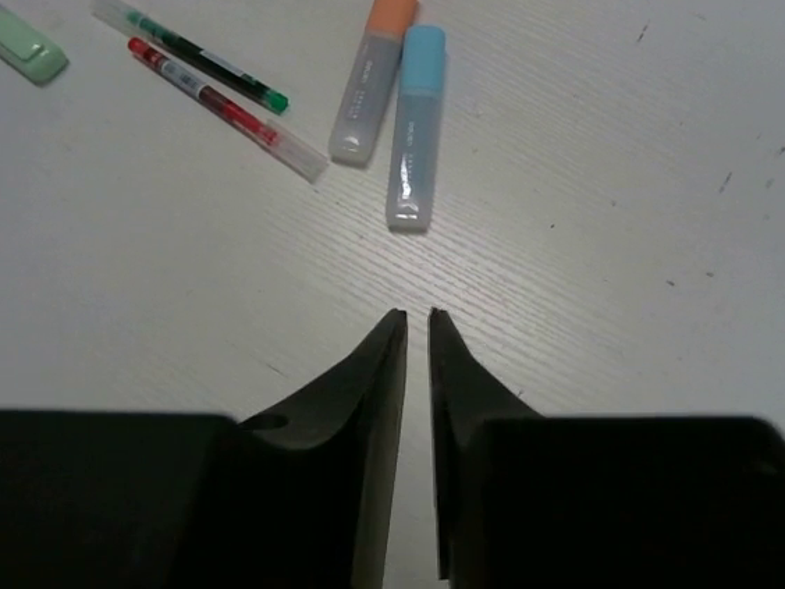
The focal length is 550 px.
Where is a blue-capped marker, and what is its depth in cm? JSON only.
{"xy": [421, 87], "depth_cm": 29.9}
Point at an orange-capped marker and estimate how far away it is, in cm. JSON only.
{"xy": [365, 100], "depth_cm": 30.2}
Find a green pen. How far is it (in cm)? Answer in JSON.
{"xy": [109, 7], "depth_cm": 32.7}
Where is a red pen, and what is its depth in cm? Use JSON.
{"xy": [269, 135], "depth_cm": 30.2}
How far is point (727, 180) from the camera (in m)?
0.302
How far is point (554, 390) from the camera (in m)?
0.271
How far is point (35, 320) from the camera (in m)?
0.279
